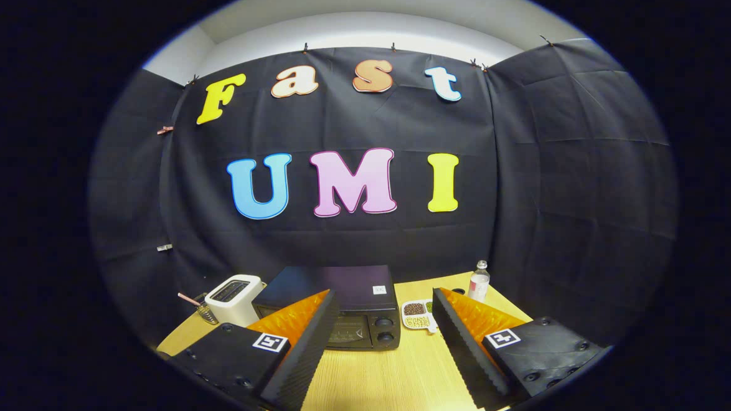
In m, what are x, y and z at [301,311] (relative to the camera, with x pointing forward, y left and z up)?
(0.107, 0.042, -0.076)

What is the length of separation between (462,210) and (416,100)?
71.0cm

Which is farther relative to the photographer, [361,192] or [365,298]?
[361,192]

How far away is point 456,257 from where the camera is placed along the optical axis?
0.987 m

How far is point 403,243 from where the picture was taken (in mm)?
940

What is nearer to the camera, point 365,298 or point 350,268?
point 365,298

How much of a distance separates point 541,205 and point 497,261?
47.4cm

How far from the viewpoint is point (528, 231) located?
82.6 centimetres

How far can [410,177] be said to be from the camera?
92.9cm

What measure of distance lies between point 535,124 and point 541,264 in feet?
2.832

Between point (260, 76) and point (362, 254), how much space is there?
1240 mm

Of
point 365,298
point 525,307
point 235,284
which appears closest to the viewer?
point 365,298

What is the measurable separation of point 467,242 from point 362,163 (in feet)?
2.392

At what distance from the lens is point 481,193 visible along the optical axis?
98.3 centimetres

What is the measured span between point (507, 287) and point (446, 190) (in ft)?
2.590

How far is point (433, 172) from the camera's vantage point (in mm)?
941

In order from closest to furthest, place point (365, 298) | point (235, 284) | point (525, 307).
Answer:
point (365, 298) < point (235, 284) < point (525, 307)

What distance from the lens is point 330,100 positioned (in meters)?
0.859

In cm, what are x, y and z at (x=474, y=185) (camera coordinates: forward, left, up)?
(97.3, -57.5, 12.7)

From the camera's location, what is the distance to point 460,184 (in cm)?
96.1

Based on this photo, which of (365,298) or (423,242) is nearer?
(365,298)

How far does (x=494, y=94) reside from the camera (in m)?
0.904

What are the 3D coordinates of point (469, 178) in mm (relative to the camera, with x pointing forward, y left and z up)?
(966, -540, 167)
